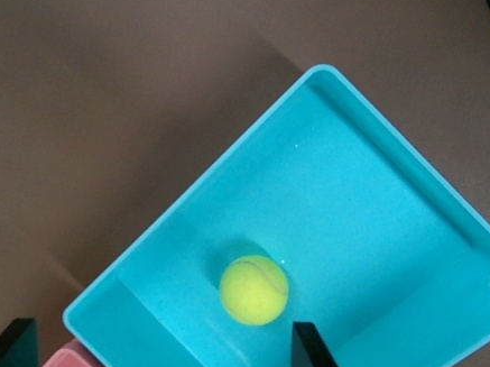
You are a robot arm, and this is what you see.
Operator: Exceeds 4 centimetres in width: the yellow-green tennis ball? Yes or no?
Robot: yes
